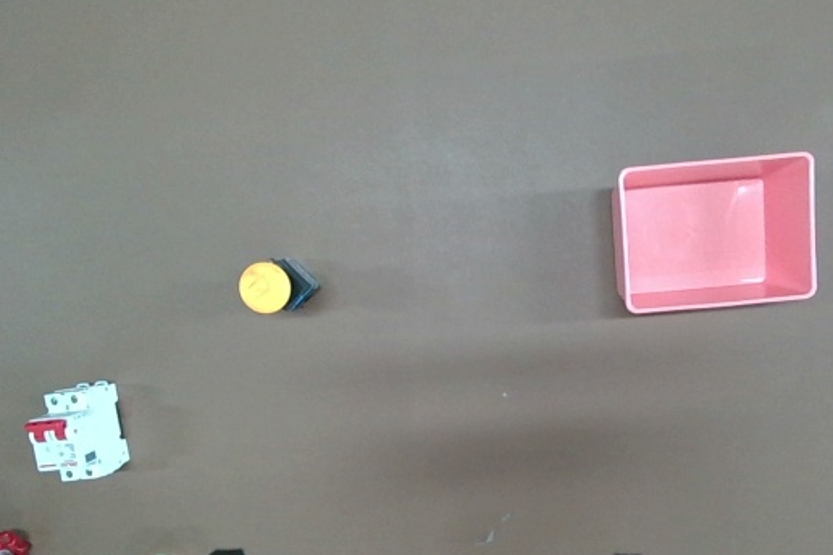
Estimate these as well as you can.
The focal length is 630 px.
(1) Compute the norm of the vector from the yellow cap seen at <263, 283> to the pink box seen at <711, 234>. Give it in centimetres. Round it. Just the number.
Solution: 37
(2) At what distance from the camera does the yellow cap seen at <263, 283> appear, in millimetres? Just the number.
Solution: 470
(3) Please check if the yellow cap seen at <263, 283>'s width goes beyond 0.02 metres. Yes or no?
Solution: yes
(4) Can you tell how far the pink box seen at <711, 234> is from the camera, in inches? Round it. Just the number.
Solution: 21
